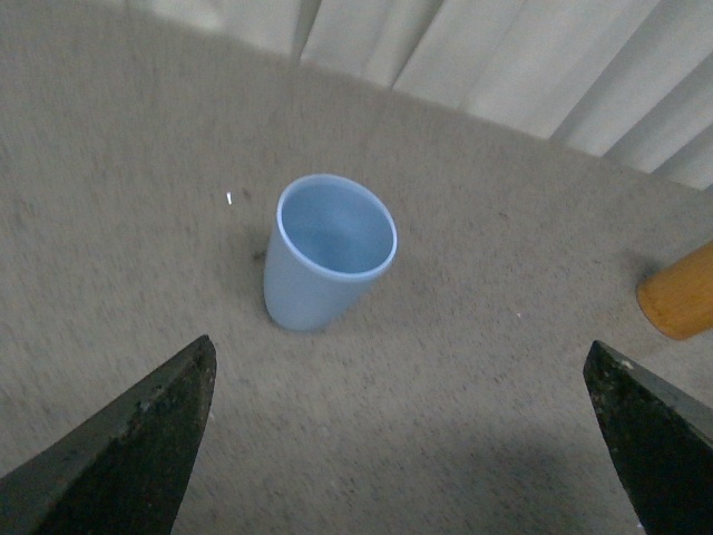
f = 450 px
I'm about to grab the blue cup near <332, 240>. How wide is it?
Answer: 7.2 cm
how long the blue cup near <332, 240> in real life
Answer: 10.7 cm
What's the camera's distance to the blue cup near <332, 240>?
Answer: 33.5 cm
